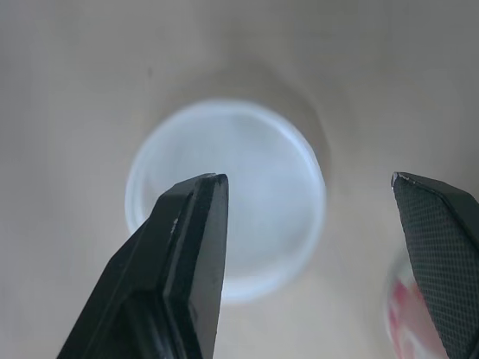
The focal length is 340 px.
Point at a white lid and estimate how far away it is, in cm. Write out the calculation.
Location: (237, 138)
Edges: (152, 133), (311, 254)
Size in pixels = √((311 − 152)² + (254 − 133)²) = 200 px
Real size ≈ 6.7 cm
Depth = focal length × real size ÷ size in pixels = 340 × 6.7 ÷ 200 = 11.4 cm
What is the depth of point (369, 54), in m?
0.115
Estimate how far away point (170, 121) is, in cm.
11.5
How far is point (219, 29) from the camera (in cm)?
11.4
